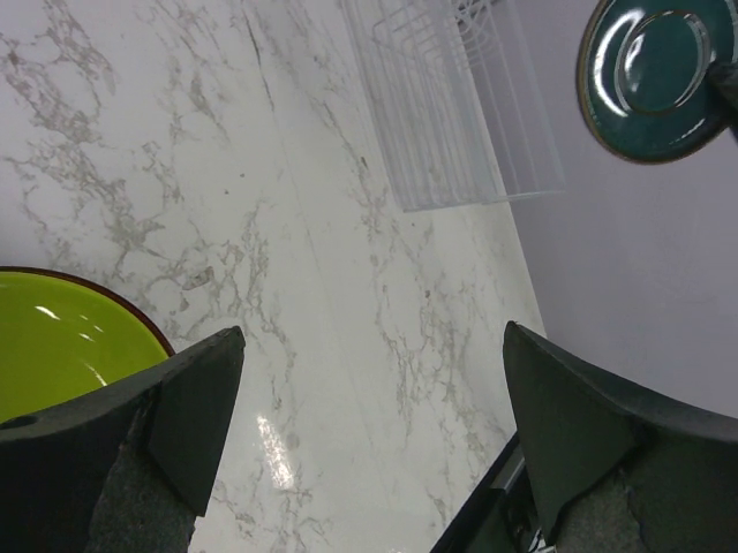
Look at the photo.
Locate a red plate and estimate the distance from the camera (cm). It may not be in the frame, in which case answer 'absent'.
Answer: absent
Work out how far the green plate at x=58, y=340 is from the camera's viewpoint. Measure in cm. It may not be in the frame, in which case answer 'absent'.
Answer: Approximately 22cm.
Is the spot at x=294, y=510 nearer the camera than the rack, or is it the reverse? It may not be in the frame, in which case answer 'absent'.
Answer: Closer: the spot at x=294, y=510
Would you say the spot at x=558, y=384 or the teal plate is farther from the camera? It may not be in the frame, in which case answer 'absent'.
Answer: I'd go with the teal plate.
